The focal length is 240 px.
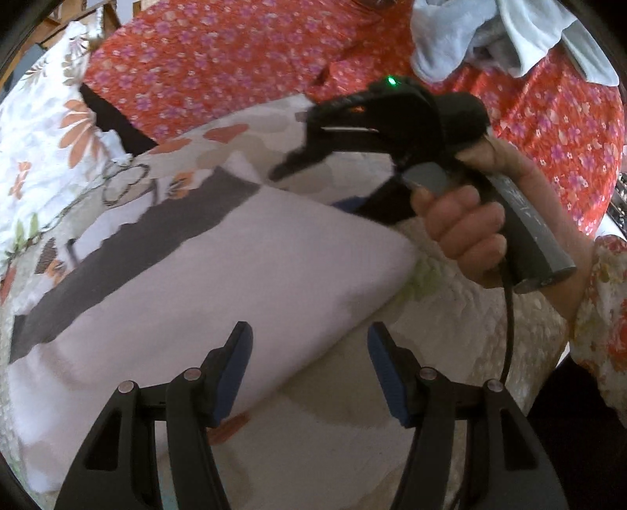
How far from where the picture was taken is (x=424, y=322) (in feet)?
0.535

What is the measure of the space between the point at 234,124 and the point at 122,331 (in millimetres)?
414

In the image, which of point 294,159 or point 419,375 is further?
point 294,159

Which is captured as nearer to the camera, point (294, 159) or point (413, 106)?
point (413, 106)

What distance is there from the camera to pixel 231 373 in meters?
0.082

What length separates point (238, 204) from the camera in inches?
8.76

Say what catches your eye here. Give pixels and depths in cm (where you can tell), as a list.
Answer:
- light blue cloth (505, 35)
- heart-patterned quilt (450, 353): 14.6 cm
- pale pink garment (219, 282): 17.3 cm

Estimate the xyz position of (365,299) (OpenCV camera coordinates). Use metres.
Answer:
(0.039, 0.026, 0.166)

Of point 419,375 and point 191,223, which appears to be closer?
point 419,375

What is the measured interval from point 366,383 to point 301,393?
41 millimetres

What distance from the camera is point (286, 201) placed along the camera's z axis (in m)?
0.222

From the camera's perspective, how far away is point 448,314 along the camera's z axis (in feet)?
0.548

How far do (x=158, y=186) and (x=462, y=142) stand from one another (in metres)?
0.334

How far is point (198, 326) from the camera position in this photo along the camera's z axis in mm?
150

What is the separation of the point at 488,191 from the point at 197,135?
47.0cm

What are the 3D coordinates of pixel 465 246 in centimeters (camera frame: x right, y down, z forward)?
(8.8, -0.9, 11.7)

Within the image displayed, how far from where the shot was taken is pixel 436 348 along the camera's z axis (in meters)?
0.149

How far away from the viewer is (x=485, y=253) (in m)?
0.105
